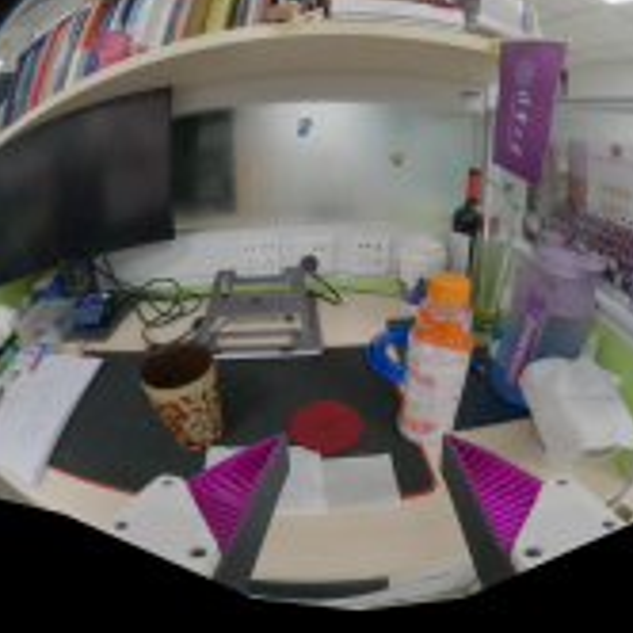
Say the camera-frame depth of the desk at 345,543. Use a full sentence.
In this image, the depth of the desk at 345,543 is roughly 24.8 cm.
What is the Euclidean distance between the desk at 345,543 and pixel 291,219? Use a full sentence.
The 3D distance between the desk at 345,543 and pixel 291,219 comes to 59.9 cm.
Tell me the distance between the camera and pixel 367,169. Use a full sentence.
From where the picture was taken, pixel 367,169 is about 62.7 cm away.
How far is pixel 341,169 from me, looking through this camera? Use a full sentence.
The distance from the camera to pixel 341,169 is 63.0 cm.
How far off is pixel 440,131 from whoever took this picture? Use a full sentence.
Relative to the camera, pixel 440,131 sits at a depth of 57.7 cm.
